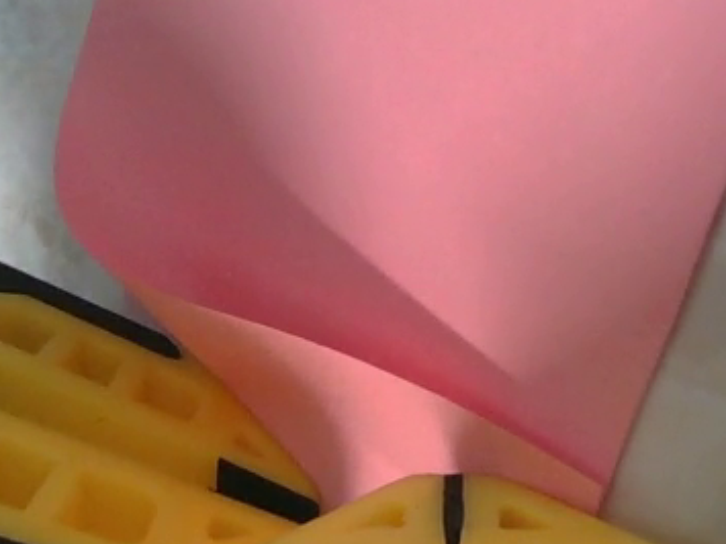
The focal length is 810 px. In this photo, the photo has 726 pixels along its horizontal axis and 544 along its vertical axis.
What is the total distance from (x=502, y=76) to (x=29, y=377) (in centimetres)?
7.7

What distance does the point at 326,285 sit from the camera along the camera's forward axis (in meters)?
0.11

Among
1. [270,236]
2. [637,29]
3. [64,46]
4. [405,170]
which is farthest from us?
[64,46]

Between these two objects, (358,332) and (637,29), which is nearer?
(637,29)

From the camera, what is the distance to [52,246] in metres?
0.18

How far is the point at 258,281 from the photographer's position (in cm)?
12.0

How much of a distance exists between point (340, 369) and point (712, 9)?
0.07 meters

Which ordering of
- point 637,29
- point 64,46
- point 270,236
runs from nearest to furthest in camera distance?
point 637,29 → point 270,236 → point 64,46

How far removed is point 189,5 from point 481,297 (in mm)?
67

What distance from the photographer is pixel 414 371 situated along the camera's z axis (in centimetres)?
10.0

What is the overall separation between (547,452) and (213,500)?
44 mm

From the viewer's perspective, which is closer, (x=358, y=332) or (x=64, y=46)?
(x=358, y=332)

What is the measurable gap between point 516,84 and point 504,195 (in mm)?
12

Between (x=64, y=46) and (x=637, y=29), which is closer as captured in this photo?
(x=637, y=29)

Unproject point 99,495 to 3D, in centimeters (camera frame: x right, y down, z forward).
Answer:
(-3.1, 2.6, 10.1)

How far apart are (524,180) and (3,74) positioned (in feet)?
0.47

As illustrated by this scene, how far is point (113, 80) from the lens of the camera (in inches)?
5.60

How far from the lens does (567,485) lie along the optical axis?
8.5 centimetres

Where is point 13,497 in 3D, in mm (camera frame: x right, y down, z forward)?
(-40, 26, 99)

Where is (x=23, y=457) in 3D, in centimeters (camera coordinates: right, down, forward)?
(-3.9, 2.1, 9.9)

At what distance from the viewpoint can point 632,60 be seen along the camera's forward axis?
69 millimetres

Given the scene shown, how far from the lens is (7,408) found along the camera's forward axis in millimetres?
118

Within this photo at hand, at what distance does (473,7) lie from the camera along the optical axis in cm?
8.2
